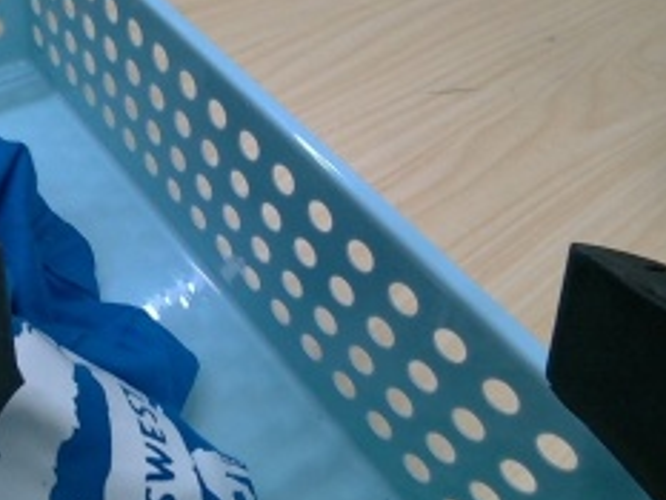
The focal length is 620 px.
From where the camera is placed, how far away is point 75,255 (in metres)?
0.196

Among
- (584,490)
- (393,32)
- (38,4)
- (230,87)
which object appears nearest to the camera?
(584,490)

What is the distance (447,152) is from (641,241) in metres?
0.091

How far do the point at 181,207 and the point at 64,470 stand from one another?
0.115 metres

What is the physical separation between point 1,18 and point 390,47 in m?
0.199

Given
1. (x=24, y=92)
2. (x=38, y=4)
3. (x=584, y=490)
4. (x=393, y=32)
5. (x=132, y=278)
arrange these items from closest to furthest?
(x=584, y=490)
(x=132, y=278)
(x=38, y=4)
(x=24, y=92)
(x=393, y=32)

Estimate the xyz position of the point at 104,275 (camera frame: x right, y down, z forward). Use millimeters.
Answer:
(-82, 9, 214)

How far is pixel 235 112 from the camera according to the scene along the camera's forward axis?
0.172 meters

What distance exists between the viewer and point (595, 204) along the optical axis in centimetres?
30.4

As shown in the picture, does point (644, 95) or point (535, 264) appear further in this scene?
point (644, 95)

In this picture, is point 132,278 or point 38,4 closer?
point 132,278

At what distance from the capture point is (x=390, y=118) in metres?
0.308

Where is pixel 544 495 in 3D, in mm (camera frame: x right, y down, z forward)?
(46, 55, 148)

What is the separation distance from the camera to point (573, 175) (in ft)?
1.025

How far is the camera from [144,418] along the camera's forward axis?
0.137 m

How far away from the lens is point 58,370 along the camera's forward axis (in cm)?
12.4

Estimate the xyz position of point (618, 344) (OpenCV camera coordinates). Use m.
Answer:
(0.037, 0.012, 0.089)

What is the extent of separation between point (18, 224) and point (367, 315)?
9.3 cm

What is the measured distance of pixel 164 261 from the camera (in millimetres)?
224

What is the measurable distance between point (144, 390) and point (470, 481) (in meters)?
0.088

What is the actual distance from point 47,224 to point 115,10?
0.075m

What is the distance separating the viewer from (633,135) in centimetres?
34.4

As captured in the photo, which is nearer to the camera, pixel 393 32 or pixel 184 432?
pixel 184 432
